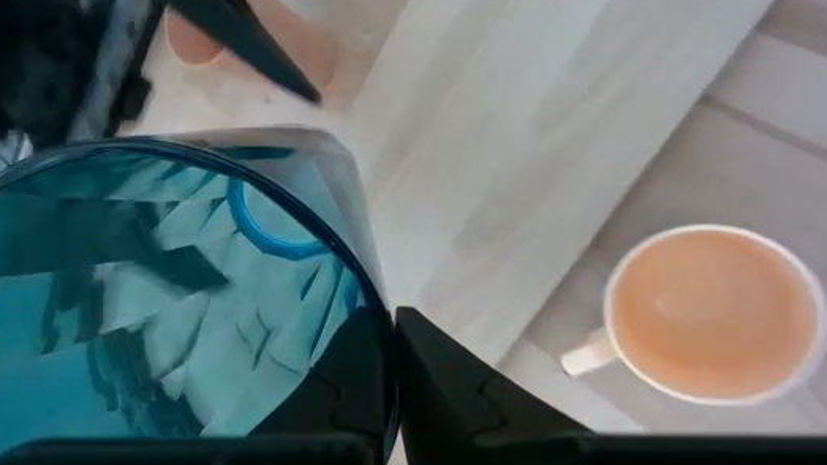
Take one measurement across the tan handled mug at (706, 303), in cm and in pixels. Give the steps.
Real size ~ 8.2 cm
Edges: (685, 398), (723, 227)
Size in the image = sqrt((723 - 685)**2 + (398 - 227)**2) = 175 px
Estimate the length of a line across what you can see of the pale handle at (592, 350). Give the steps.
Real size ~ 2.8 cm
Edges: (562, 366), (610, 342)
Size in the image = sqrt((610 - 562)**2 + (366 - 342)**2) = 54 px
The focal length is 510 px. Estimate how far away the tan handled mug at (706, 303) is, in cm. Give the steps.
Depth = focal length * real size / size in the image = 510 * 8.2 / 175 = 23.9 cm
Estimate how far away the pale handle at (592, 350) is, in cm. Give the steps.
Depth = focal length * real size / size in the image = 510 * 2.8 / 54 = 26.4 cm
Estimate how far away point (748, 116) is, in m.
0.30
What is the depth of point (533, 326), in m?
0.36
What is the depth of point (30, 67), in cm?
18.9
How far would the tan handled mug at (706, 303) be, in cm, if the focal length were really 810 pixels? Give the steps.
Depth = focal length * real size / size in the image = 810 * 8.2 / 175 = 38.0 cm
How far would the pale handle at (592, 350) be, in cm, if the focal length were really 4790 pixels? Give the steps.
Depth = focal length * real size / size in the image = 4790 * 2.8 / 54 = 248.4 cm
